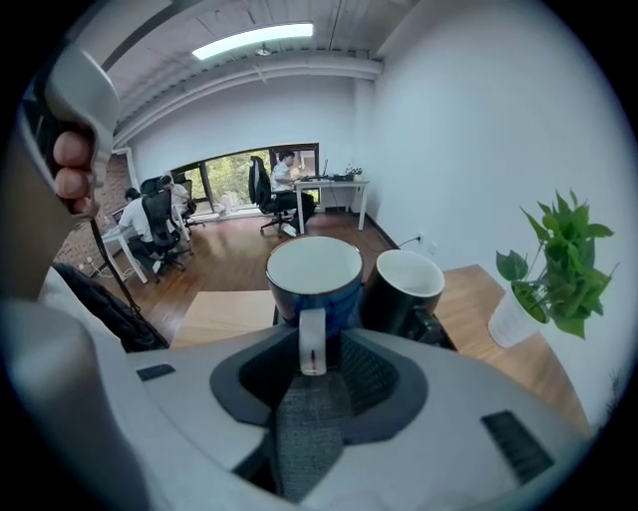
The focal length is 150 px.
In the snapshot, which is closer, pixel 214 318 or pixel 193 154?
pixel 214 318

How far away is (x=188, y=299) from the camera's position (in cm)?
138.1

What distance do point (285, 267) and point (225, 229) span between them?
337.5 centimetres

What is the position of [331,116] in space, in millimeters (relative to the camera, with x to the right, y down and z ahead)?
(240, -2671, 2318)

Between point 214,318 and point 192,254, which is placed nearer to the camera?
point 214,318

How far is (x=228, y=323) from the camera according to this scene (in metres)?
0.242

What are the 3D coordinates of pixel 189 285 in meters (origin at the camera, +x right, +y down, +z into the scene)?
(-1.654, 0.414, 1.556)

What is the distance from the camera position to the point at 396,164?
163.0 centimetres

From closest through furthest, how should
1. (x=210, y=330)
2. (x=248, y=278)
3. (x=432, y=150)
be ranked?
(x=210, y=330), (x=432, y=150), (x=248, y=278)

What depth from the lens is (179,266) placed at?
1844 millimetres

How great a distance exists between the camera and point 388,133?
1.635 m

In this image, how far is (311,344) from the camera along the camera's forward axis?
95 millimetres

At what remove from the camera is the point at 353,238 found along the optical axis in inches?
90.77

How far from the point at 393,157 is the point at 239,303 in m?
2.253

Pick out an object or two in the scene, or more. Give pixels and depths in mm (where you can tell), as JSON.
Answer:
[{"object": "black cup", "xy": [405, 290], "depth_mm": 117}, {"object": "blue cup", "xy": [313, 275]}]

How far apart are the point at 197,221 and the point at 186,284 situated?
233.1 cm

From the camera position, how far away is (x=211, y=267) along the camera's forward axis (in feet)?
6.032

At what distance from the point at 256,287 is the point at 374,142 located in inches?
109.70
